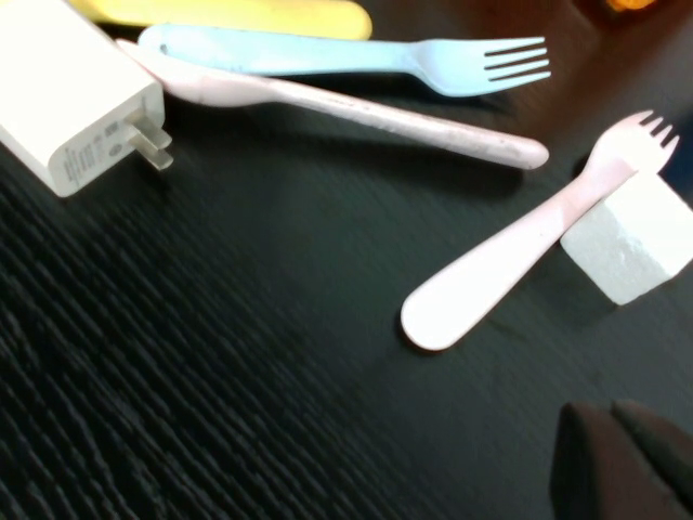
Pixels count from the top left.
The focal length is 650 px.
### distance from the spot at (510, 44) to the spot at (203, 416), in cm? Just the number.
20.1

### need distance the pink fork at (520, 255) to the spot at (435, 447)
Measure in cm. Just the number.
7.7

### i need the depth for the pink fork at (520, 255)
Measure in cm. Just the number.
23.9

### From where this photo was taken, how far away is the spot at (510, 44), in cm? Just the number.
28.5

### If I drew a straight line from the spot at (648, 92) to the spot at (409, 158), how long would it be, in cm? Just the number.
12.6

